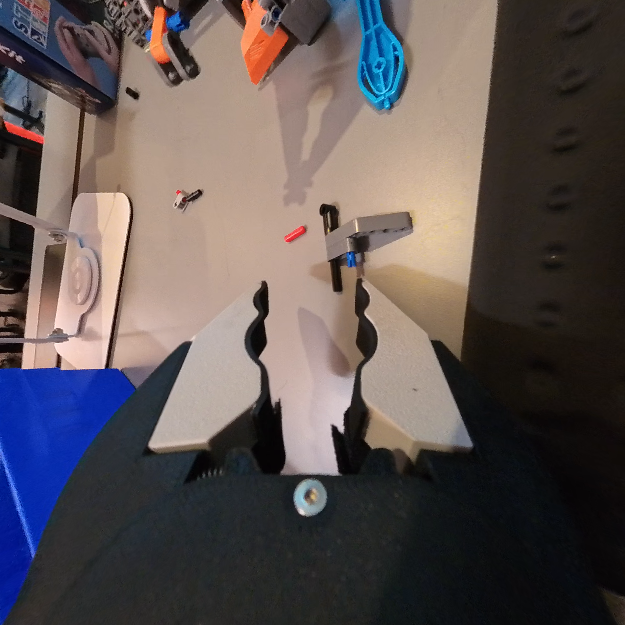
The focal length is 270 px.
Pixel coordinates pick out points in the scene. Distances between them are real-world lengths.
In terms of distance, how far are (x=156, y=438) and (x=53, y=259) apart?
1.735 ft

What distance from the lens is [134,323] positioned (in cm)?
28.9

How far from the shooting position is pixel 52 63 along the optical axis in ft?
0.924

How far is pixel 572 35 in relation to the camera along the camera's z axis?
0.099 meters

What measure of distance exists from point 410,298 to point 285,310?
8.3cm

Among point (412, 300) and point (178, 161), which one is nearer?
point (412, 300)

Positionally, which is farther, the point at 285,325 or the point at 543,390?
the point at 285,325

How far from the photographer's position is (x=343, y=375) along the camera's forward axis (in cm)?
16.2

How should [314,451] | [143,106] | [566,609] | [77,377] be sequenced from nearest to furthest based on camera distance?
[566,609]
[314,451]
[77,377]
[143,106]

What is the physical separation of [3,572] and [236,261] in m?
0.373

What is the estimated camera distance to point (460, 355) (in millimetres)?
131

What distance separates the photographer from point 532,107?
0.344 feet

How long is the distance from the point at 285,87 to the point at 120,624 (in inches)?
10.21

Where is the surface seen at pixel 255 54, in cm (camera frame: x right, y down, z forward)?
(-4.0, -18.2, 18.8)

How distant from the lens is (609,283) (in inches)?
3.59

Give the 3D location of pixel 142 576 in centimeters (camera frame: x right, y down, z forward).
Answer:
(-2.6, 4.0, 4.1)

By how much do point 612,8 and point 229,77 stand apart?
239mm

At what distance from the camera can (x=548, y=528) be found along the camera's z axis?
0.160 feet

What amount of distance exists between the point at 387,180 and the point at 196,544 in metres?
0.169

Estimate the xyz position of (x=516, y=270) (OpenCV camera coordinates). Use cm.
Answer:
(8.1, -1.7, 10.6)

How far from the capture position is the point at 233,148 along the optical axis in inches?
8.69

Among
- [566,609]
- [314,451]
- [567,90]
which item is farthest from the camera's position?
[314,451]

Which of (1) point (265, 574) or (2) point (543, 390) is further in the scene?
(2) point (543, 390)
